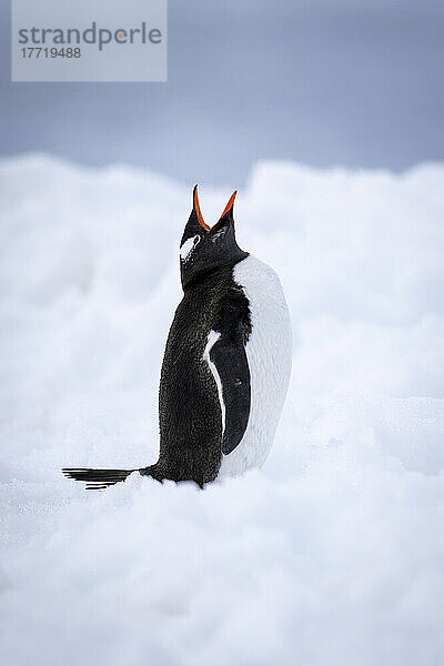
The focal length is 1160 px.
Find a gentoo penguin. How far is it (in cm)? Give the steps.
Position in the image: (217, 362)
Opposite edges: (194, 480), (234, 193)
Span in pixels = √((234 − 194)² + (480 − 193)²) = 290 px
True span ≈ 65.0 cm
Distance from the camera = focal length × true span ÷ span in pixels = 1160 × 65.0 ÷ 290 = 260.0 cm
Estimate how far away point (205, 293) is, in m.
2.682
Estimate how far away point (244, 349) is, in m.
2.559
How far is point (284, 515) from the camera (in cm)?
241.6
